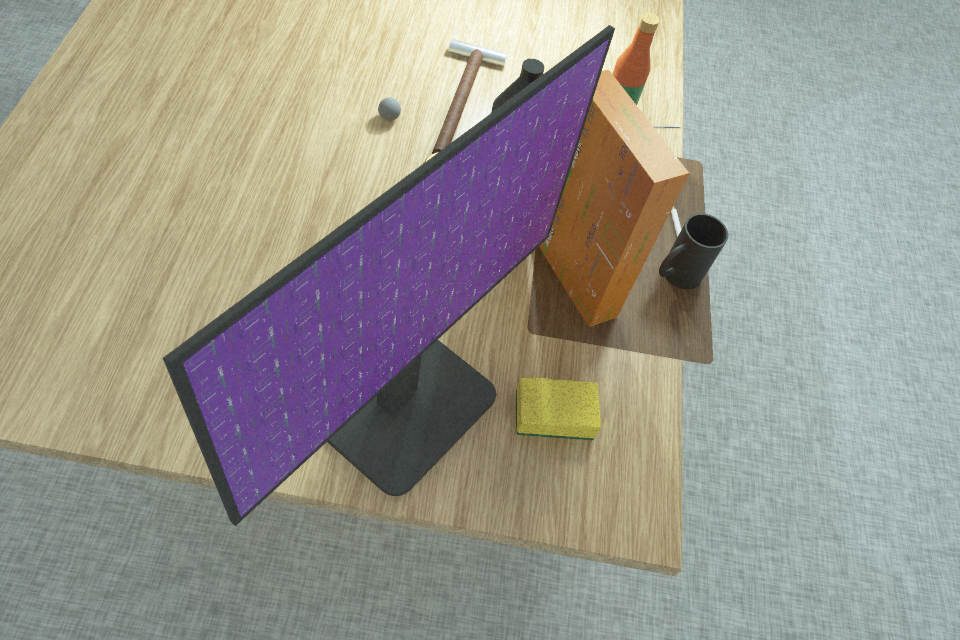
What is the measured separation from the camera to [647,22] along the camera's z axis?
49.38 inches

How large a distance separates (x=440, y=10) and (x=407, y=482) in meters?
1.005

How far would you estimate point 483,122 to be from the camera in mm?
715

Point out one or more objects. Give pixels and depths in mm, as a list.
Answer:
- box [611,204]: 1031 mm
- sponge [557,408]: 1068 mm

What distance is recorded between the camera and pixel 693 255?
1195mm

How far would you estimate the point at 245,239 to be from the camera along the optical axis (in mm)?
1204

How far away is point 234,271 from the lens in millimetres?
1169

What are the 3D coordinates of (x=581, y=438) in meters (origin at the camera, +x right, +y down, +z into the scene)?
(0.141, 0.165, 1.087)

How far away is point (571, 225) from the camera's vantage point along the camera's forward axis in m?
1.148

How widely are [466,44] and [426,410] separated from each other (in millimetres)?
769

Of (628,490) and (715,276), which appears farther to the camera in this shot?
(715,276)

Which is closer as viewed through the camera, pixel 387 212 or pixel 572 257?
pixel 387 212

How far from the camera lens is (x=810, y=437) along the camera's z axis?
1.842 meters

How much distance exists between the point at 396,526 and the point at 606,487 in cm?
67.0

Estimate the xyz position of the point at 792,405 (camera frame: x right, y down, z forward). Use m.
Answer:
(0.753, 0.206, 1.884)

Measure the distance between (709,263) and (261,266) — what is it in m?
0.686

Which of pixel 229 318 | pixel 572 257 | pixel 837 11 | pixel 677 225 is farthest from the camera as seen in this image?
pixel 837 11

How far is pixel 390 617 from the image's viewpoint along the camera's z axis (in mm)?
1502
